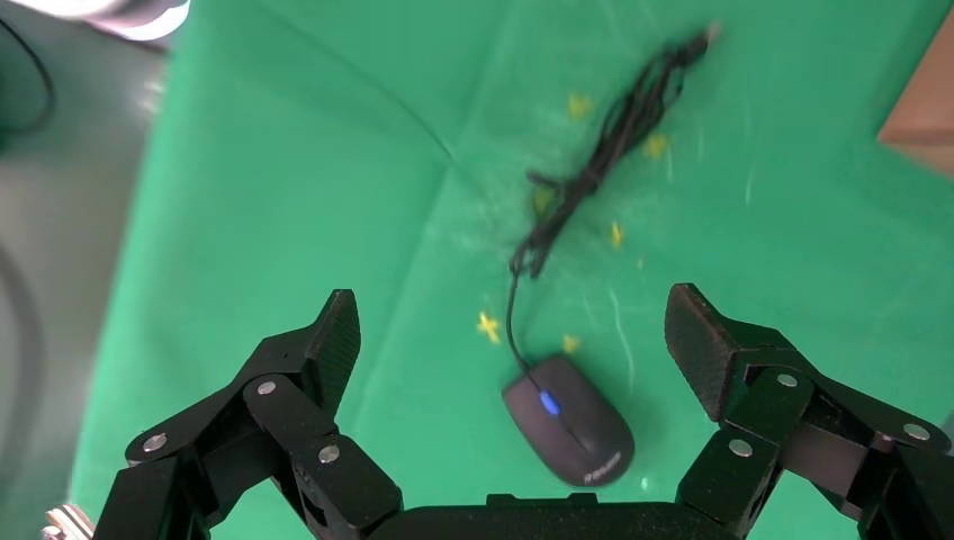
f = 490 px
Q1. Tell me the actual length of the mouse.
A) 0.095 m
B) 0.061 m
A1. A)

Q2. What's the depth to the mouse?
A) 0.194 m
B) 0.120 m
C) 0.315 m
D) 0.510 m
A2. C)

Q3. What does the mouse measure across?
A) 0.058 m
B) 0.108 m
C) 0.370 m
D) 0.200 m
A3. A)

